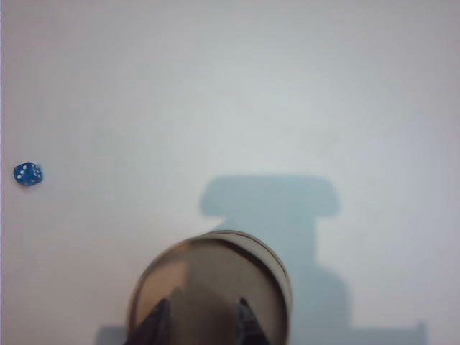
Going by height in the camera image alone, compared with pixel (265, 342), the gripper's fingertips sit higher.
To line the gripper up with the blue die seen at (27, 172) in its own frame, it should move 13 centimeters left and 3 centimeters down.
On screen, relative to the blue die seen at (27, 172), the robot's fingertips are lower.
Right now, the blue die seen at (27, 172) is 17 centimeters from the gripper tips.
